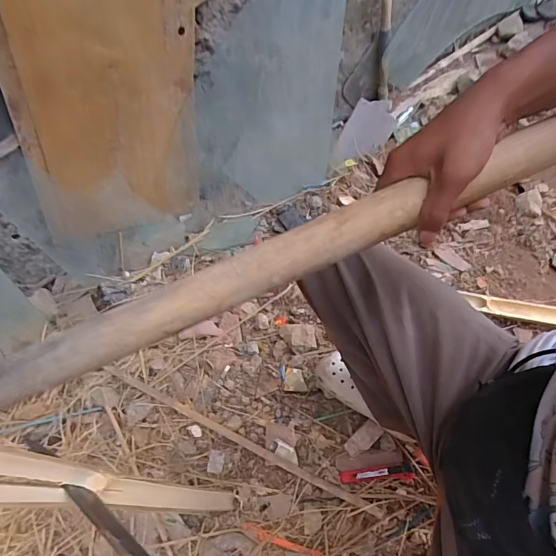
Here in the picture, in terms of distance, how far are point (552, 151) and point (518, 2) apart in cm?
163.6

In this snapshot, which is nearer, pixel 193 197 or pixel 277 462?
pixel 277 462

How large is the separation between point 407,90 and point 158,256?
1018 millimetres

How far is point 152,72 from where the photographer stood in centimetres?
101.1

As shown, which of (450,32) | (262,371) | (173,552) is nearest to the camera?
(173,552)

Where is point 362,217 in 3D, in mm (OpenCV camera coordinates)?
(72, -48, 340)

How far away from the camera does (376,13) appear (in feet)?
4.345

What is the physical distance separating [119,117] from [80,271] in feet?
1.261

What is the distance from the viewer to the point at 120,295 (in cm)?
103.3

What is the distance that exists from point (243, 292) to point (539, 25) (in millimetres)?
1807

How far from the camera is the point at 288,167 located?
49.58 inches

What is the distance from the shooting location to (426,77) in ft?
4.861

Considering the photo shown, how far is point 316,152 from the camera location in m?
1.253

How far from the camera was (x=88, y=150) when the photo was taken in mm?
1010

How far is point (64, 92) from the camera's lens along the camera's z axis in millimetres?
923

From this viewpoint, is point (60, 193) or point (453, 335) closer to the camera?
point (453, 335)

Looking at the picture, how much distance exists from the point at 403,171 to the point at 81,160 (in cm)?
87.7

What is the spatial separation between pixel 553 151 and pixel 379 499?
63.4 cm

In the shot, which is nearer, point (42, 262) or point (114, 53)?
point (114, 53)

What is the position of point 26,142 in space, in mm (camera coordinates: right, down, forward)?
(-519, -269, 935)

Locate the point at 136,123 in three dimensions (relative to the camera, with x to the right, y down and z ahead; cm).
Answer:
(-32.4, -34.9, 103.9)

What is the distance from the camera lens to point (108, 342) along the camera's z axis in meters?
0.340

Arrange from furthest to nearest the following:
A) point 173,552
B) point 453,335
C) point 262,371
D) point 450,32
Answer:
point 450,32 > point 262,371 > point 173,552 > point 453,335
